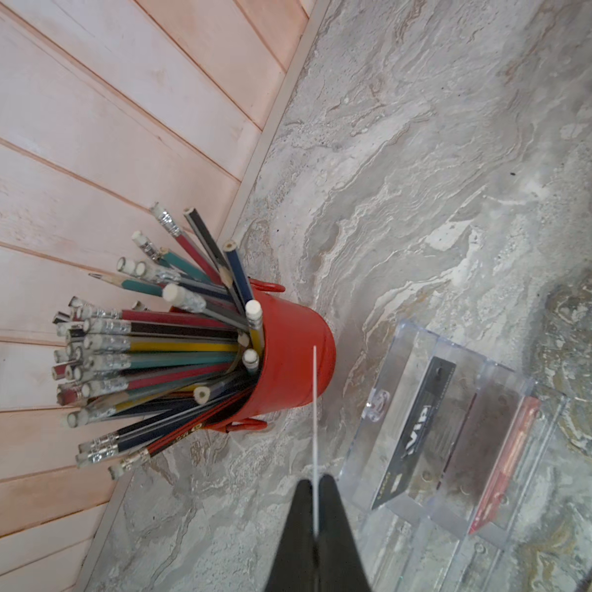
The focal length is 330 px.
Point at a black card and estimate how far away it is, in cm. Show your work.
Pixel: (441, 368)
Edge pixels: (387, 501), (444, 359)
Size in pixels = √((444 − 387)² + (501 − 359)²) = 153 px
True size ≈ 8.5 cm
Depth = focal length × true size ÷ size in pixels = 330 × 8.5 ÷ 153 = 18.3 cm
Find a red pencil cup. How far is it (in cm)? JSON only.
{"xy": [296, 329], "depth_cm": 24.6}
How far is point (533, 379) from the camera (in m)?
0.234
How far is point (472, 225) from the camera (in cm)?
26.9
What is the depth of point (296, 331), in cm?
24.3
